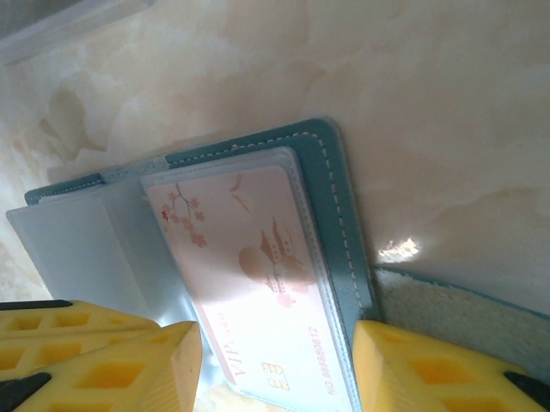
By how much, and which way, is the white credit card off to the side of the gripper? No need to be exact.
12 mm left
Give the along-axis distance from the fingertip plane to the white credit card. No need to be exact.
19 mm
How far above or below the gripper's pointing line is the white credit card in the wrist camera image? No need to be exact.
20 mm up
